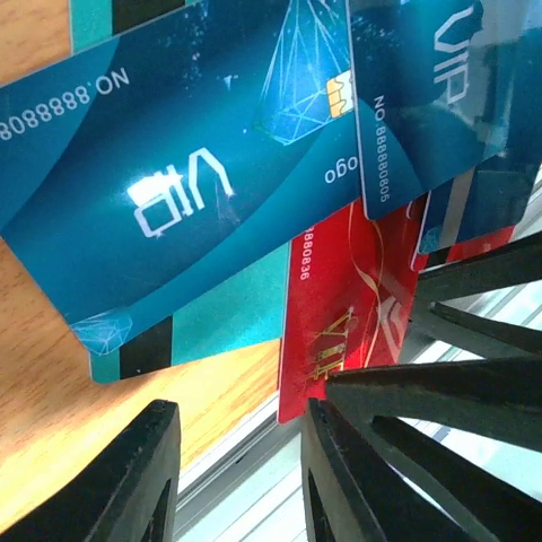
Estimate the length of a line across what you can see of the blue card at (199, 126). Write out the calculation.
True size ≈ 7.6 cm
Opposite edges: (7, 244), (348, 36)
Size in pixels = √((348 − 7)² + (244 − 36)²) = 399 px
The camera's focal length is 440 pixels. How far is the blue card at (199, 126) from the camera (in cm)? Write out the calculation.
Depth = focal length × true size / size in pixels = 440 × 7.6 / 399 = 8.4 cm
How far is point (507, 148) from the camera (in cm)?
13.4
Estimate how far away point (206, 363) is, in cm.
11.1
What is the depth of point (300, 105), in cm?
9.0
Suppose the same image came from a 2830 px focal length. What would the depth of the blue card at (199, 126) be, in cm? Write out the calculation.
Depth = focal length × true size / size in pixels = 2830 × 7.6 / 399 = 53.9 cm
